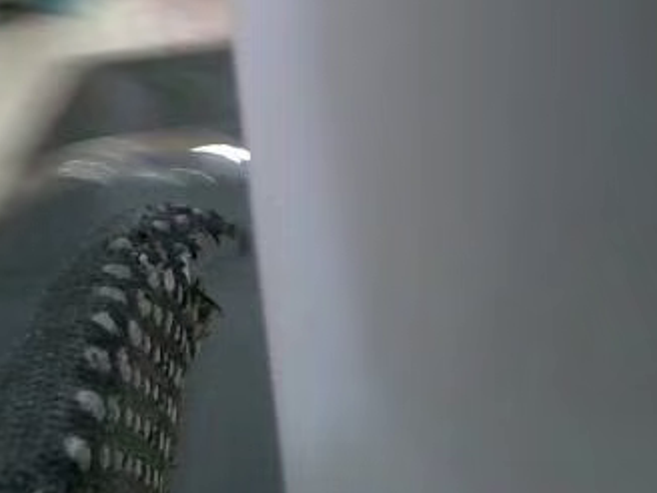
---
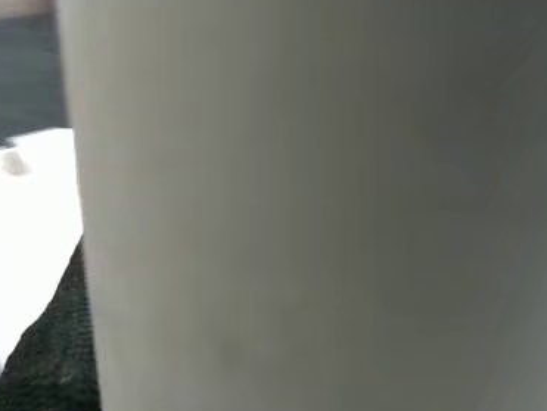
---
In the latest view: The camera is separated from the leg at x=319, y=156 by 0.050 meters.
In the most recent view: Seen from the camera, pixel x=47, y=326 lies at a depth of 0.072 meters.
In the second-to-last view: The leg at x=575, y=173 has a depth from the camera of 0.047 meters.
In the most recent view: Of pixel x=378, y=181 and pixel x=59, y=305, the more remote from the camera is pixel x=59, y=305.
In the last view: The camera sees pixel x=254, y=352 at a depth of 0.059 meters.
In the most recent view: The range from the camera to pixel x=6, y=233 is 0.293 meters.
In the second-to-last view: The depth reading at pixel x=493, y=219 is 0.050 meters.
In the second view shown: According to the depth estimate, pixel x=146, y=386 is 0.065 meters from the camera.
